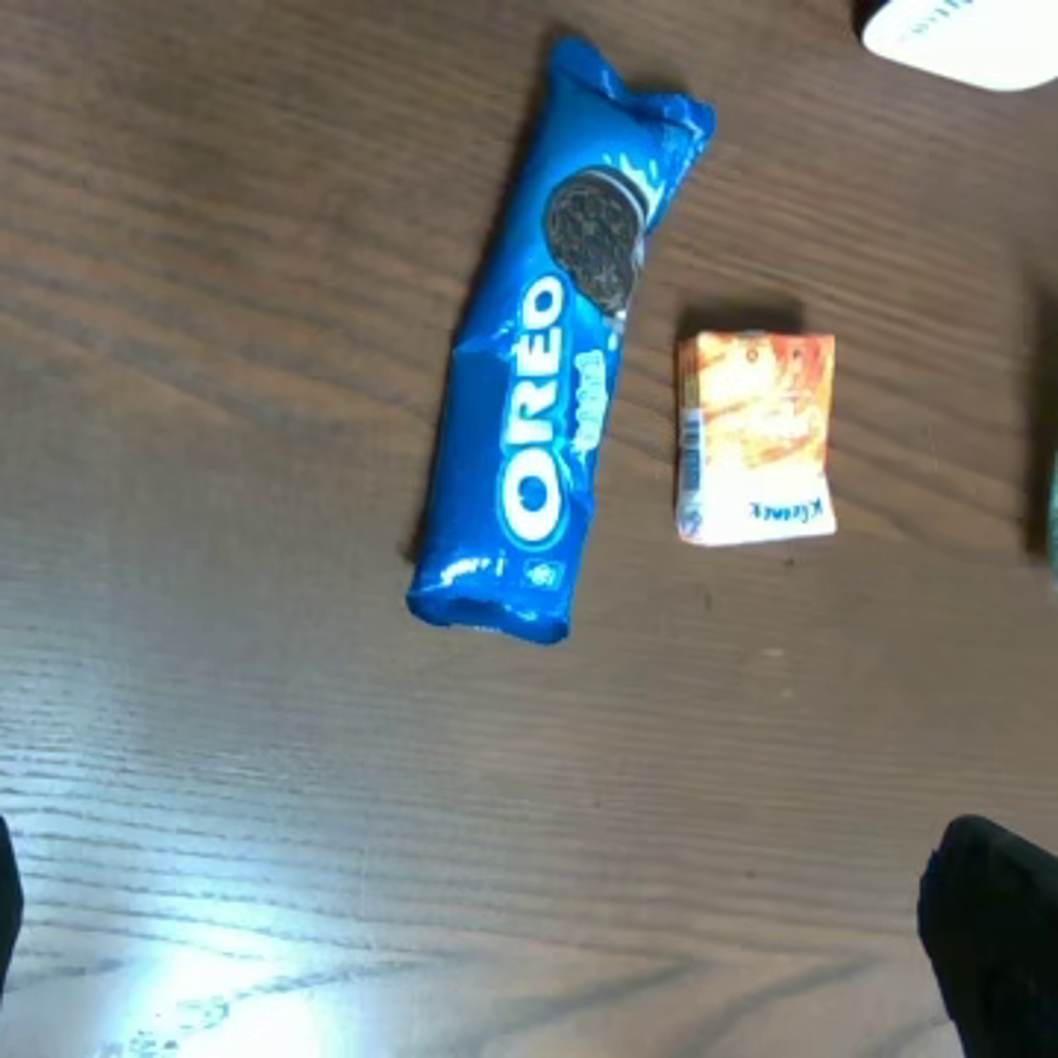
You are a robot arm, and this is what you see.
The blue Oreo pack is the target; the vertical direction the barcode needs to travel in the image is up.
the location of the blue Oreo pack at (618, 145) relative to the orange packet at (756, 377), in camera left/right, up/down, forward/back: 5 centimetres left, 7 centimetres up and 2 centimetres back
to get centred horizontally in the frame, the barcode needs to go left.
